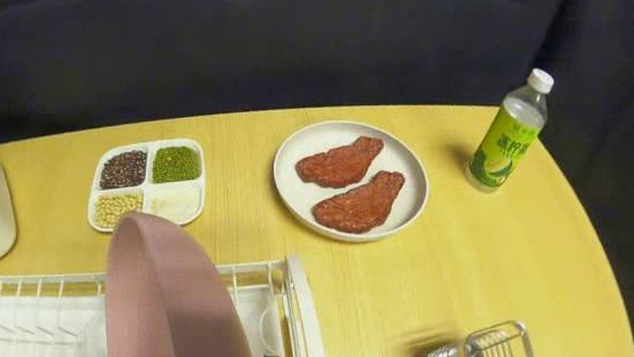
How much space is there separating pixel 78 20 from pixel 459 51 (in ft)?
2.25

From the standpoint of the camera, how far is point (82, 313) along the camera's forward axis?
0.32m

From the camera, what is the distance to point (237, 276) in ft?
1.25

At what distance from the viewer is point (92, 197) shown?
0.43 m

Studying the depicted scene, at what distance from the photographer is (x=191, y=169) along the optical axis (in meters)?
0.48

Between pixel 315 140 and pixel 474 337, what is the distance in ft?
1.19

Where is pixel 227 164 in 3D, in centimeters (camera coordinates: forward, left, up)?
(50.8, 12.1, 2.4)

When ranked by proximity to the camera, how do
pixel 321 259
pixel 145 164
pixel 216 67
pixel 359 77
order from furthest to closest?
pixel 359 77, pixel 216 67, pixel 145 164, pixel 321 259

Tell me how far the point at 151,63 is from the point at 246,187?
0.920 ft

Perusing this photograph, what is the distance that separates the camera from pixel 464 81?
0.77 meters

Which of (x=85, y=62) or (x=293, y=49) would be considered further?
(x=293, y=49)

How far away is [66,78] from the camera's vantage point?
1.608 ft

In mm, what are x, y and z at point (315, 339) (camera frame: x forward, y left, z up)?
(230, -3, -120)

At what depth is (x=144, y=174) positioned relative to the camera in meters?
0.47

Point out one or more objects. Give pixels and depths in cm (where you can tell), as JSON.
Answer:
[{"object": "round white plate", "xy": [405, 162], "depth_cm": 52.5}, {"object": "green-labelled bottle", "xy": [511, 132], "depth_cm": 44.1}, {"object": "wooden table", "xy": [508, 266], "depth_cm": 44.0}, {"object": "pink plate", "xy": [173, 326]}, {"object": "four-compartment white tray", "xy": [147, 186], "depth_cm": 45.2}]

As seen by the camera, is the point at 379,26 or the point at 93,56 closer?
the point at 93,56

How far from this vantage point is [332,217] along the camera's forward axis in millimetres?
445

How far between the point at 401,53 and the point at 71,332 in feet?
2.34
